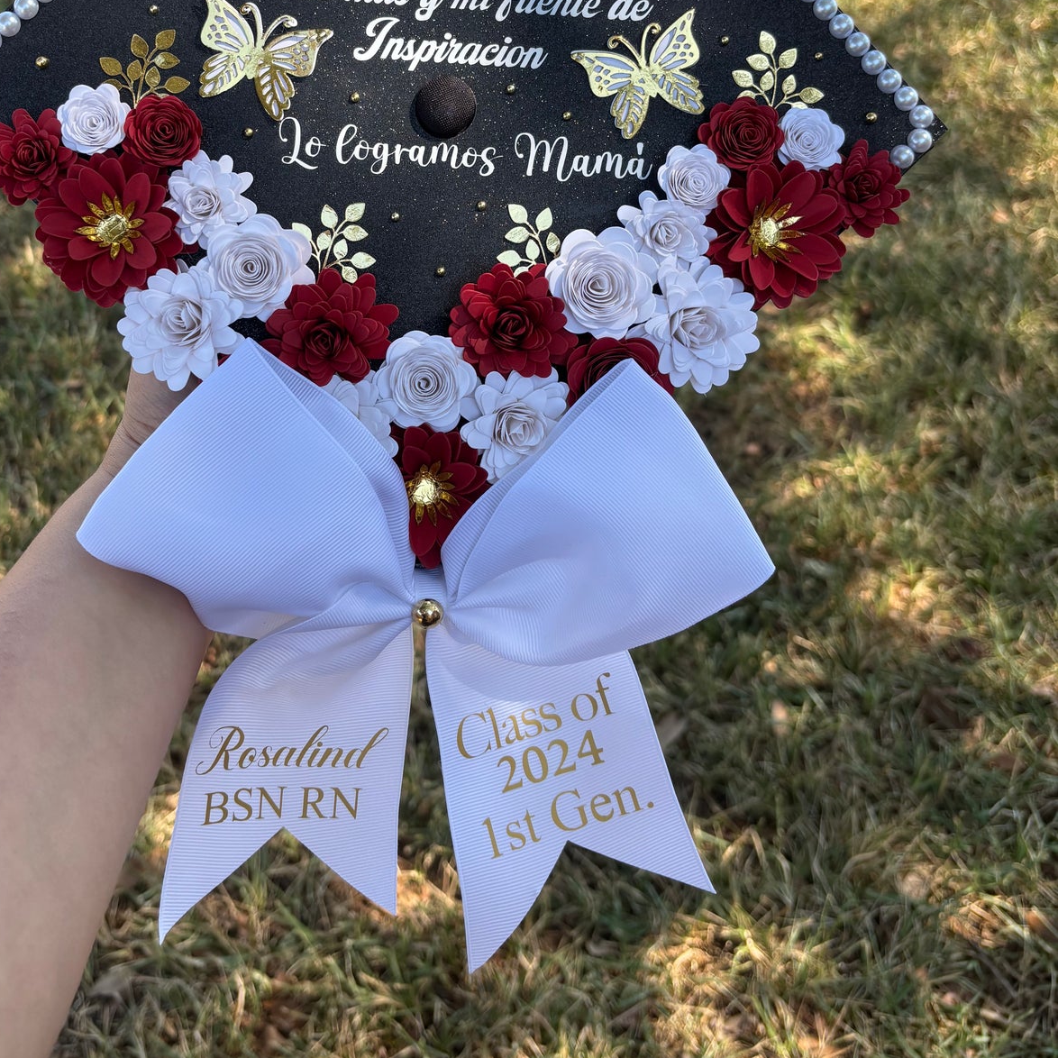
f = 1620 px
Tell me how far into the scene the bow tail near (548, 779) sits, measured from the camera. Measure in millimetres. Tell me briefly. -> 552 mm, roughly.
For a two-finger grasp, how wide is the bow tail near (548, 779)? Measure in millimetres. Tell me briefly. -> About 76 mm.
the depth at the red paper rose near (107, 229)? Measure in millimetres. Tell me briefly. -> Depth: 543 mm.
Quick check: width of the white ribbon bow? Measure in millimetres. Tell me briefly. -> 222 mm, roughly.
